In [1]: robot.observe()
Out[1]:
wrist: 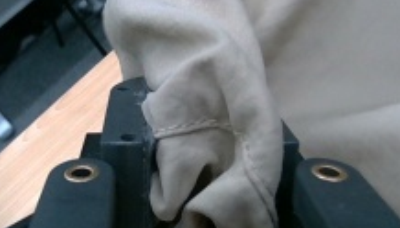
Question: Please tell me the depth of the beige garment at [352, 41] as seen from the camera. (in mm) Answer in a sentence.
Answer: The image puts the beige garment at [352, 41] at a depth of 130 mm.

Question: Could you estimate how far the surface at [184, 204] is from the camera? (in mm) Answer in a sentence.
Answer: The estimated depth of the surface at [184, 204] from the camera is 89 mm.

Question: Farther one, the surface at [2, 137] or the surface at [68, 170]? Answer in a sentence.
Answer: From the camera's viewpoint, the farther of the surface at [2, 137] and the surface at [68, 170] is the surface at [2, 137].

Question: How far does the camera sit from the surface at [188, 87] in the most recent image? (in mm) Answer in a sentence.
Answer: From the lens, the surface at [188, 87] in the most recent image is about 91 mm away.

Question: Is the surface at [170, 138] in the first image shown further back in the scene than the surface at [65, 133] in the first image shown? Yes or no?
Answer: No

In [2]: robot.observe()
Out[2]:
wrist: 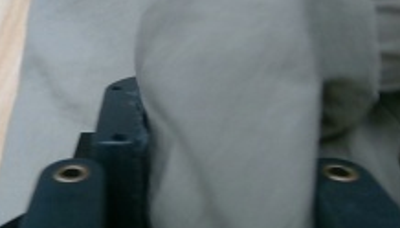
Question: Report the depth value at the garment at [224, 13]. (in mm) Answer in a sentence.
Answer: The estimated depth of the garment at [224, 13] from the camera is 91 mm.

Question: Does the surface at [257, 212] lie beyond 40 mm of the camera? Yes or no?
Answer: Yes

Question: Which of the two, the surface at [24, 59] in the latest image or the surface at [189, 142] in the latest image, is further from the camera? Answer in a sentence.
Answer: Comparing the surface at [189, 142] in the latest image and the surface at [24, 59] in the latest image, the more distant object is the surface at [24, 59] in the latest image.

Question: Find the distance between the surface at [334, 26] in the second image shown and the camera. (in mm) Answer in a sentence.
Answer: The camera sees the surface at [334, 26] in the second image shown at a depth of 96 mm.

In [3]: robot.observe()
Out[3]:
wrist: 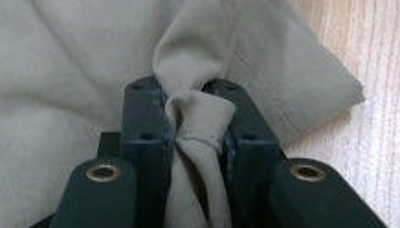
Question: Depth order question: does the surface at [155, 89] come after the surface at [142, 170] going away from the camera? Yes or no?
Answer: Yes

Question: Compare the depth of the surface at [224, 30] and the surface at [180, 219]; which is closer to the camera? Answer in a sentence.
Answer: Of the two, the surface at [224, 30] and the surface at [180, 219], the one nearest the camera is the surface at [180, 219].

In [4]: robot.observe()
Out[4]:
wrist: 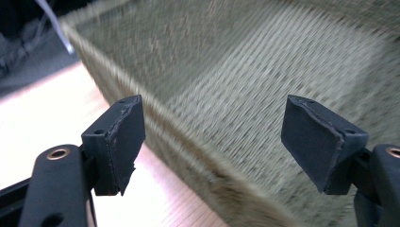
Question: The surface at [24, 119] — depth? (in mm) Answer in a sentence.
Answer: The distance from the camera to the surface at [24, 119] comes out to 263 mm.

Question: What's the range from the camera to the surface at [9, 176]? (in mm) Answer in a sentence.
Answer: The distance between the lens and the surface at [9, 176] is 219 mm.

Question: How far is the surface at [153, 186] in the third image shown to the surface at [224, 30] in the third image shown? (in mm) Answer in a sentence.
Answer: Between the surface at [153, 186] in the third image shown and the surface at [224, 30] in the third image shown, the distance is 46 mm.

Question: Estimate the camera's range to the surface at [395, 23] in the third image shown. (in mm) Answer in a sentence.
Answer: From the look of it, the surface at [395, 23] in the third image shown is 131 mm from the camera.

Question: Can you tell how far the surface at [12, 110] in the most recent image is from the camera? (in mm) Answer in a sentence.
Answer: The camera sees the surface at [12, 110] in the most recent image at a depth of 273 mm.

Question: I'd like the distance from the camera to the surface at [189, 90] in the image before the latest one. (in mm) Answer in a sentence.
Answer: The distance from the camera to the surface at [189, 90] in the image before the latest one is 93 mm.

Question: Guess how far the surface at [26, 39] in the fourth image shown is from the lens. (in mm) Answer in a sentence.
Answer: The surface at [26, 39] in the fourth image shown lies at roughly 1537 mm from the camera.

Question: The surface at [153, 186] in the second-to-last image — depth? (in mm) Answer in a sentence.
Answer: Measured from the camera, the surface at [153, 186] in the second-to-last image is 81 mm away.

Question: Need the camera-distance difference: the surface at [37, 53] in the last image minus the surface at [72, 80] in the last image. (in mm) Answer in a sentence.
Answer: The surface at [37, 53] in the last image sits deeper in the scene than the surface at [72, 80] in the last image, by 1131 mm.

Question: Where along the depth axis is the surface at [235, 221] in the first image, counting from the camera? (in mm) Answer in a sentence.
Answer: Along the camera's viewing axis, the surface at [235, 221] in the first image is 83 mm out.

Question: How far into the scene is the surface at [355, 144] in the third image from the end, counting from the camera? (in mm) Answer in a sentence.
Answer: Along the camera's viewing axis, the surface at [355, 144] in the third image from the end is 109 mm out.

